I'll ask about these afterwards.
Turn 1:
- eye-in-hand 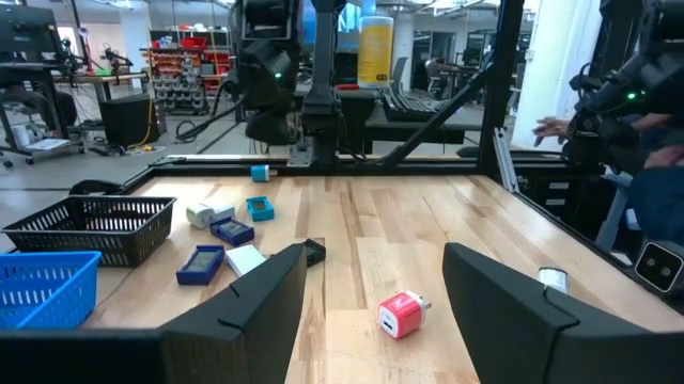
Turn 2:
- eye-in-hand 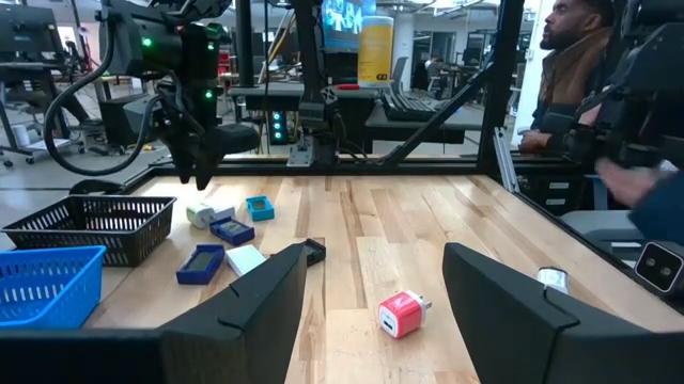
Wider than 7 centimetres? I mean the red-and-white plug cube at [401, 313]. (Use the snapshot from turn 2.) No
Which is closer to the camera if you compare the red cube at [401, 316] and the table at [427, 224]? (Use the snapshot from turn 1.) The red cube is in front.
